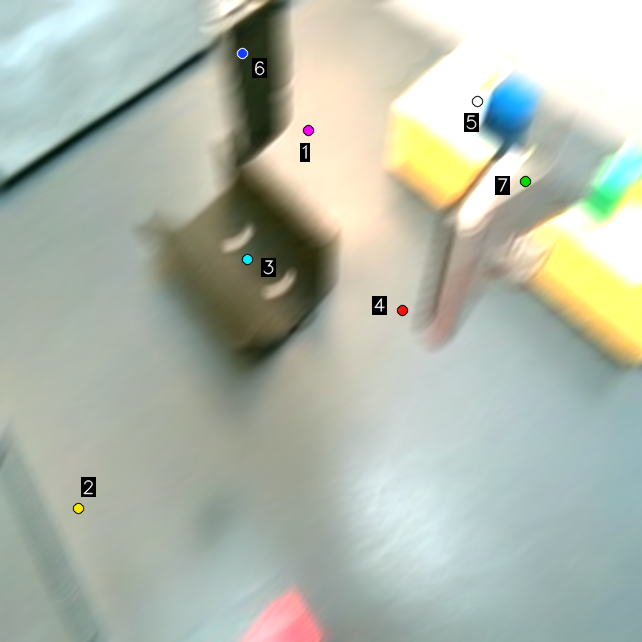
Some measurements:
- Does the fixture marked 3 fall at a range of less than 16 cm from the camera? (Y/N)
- N
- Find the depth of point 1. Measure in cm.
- Approximately 44 cm
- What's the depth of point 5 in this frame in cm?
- Approximately 37 cm
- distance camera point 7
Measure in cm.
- Approximately 10 cm
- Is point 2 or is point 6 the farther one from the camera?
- Point 2
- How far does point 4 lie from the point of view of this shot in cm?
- Approximately 35 cm
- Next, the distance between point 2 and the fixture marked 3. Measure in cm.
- Approximately 18 cm
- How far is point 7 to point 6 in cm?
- Approximately 10 cm
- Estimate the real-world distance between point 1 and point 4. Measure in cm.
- Approximately 18 cm
